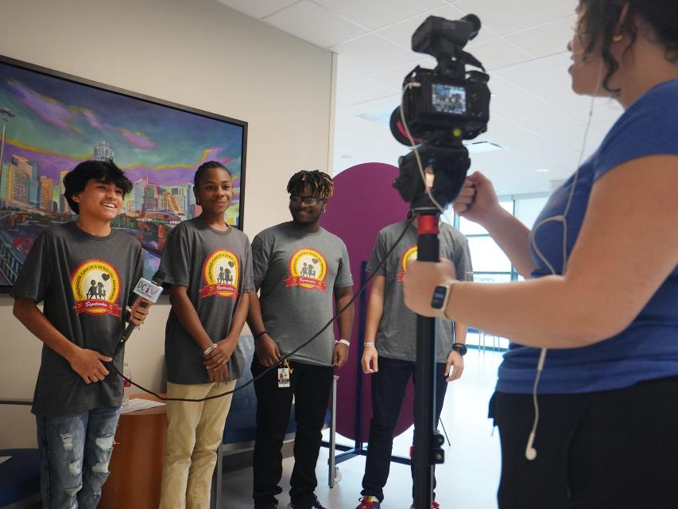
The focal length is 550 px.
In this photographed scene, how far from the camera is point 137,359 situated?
2.95 m

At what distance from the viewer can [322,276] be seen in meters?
2.68

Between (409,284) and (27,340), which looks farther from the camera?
(27,340)

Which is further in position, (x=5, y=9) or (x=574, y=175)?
(x=5, y=9)

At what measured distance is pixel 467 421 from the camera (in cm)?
452

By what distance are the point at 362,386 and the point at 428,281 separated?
111 inches

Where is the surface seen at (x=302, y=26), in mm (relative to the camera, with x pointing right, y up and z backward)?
(-245, 1525, -3678)

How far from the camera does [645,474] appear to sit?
638 mm

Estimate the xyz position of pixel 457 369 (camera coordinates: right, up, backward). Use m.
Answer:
(0.59, -0.57, -2.71)

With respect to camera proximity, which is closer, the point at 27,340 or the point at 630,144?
the point at 630,144

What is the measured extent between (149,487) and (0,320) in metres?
1.01

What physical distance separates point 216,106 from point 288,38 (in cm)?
82

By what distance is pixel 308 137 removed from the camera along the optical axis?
3948 millimetres

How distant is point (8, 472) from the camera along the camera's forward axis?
188 cm

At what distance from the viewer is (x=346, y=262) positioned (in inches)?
113

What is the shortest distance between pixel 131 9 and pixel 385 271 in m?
1.98

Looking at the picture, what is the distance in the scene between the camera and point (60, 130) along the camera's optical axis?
266cm

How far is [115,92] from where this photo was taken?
114 inches

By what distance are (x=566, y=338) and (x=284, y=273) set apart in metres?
2.06

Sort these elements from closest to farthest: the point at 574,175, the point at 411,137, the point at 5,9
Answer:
the point at 574,175
the point at 411,137
the point at 5,9

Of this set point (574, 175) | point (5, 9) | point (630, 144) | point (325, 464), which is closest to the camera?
point (630, 144)

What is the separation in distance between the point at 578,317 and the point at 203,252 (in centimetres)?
193

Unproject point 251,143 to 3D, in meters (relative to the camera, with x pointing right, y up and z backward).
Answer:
(-0.57, 0.72, -3.58)
